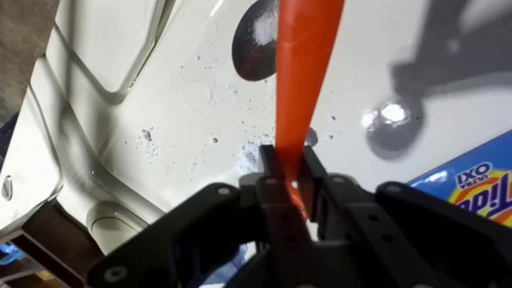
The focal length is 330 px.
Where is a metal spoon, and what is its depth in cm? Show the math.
Position in the image: (254, 36)
Edges: (252, 81), (257, 0)
Size in pixels = √((257 - 252)² + (81 - 0)²) = 81 px
Actual size ≈ 5.2 cm
Distance from the camera = focal length · actual size / size in pixels = 330 · 5.2 / 81 = 21.2 cm
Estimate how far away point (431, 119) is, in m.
0.23
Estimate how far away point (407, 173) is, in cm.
26.4
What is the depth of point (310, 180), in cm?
14.1
